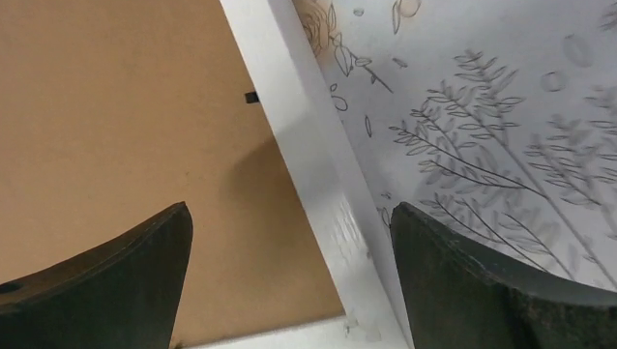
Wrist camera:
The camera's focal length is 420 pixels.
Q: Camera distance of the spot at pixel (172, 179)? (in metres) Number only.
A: 0.177
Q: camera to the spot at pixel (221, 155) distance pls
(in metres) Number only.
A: 0.165
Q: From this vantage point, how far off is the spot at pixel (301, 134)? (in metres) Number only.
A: 0.149
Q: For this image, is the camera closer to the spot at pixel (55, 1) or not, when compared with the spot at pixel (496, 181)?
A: No.
